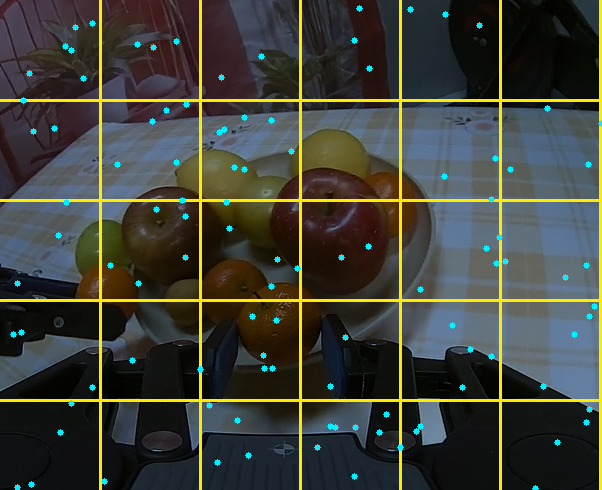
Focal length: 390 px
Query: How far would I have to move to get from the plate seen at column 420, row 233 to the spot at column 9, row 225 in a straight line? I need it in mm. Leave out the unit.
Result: 483
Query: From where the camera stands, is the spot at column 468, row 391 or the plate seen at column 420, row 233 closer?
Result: spot at column 468, row 391
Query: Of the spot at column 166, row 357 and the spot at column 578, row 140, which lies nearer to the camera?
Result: spot at column 166, row 357
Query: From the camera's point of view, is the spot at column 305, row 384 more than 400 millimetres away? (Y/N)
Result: N
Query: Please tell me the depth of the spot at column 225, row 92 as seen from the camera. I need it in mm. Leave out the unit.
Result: 772
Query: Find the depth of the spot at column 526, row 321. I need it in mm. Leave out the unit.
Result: 181
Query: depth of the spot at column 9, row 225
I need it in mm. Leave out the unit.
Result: 410
